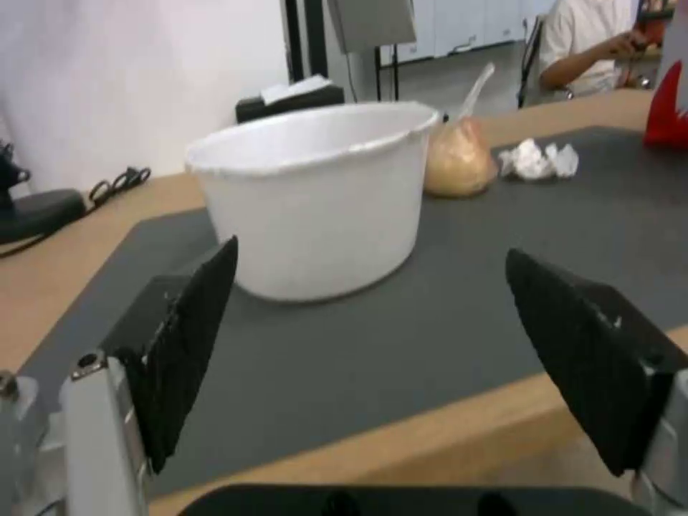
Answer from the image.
Along the viewing direction, how far away is point [334, 97]?
Close to 63cm.
Which is the far one, point [621, 405] or the crumpled white tissue @ [538, 158]?
The crumpled white tissue @ [538, 158], I'd say.
From where the camera sits, does point [255, 396] lie nearer than point [336, 272]? (yes/no)
yes
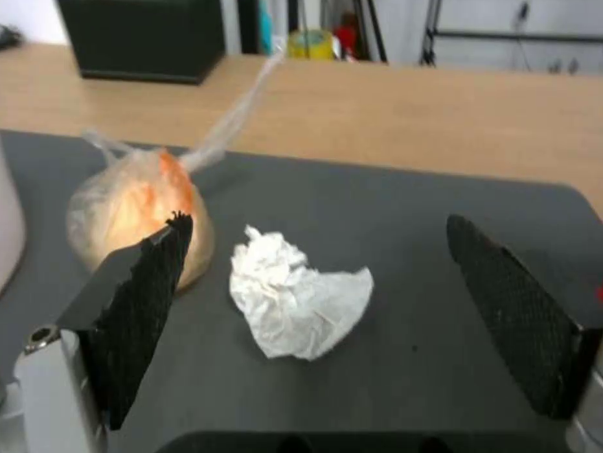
Along the viewing direction, how far away is the crumpled tissue @ [298, 302]?
Close to 20cm.
Which is the far one, point [400, 382] or point [70, 165]?
Point [70, 165], I'd say.
From where the camera sits, does point [423, 376] lie nearer than point [487, 47]? (yes/no)
yes
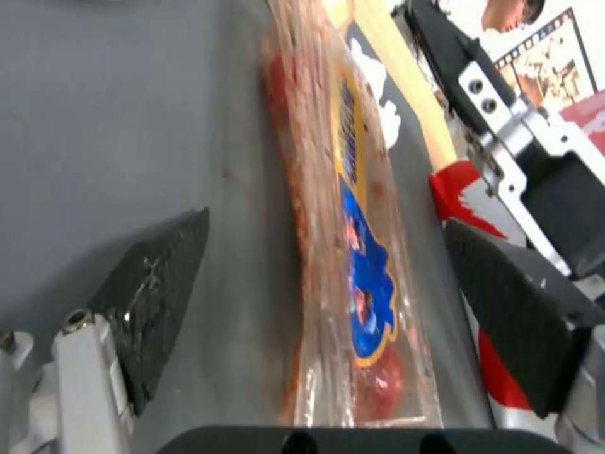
Along the viewing direction, how far away is point [224, 253]?
Close to 12cm.
Which is the far one, point [215, 323] or point [41, 287]?
Point [215, 323], I'd say.
From where the camera sits, does point [431, 28] lie nearer than point [331, 250]? (yes/no)
no
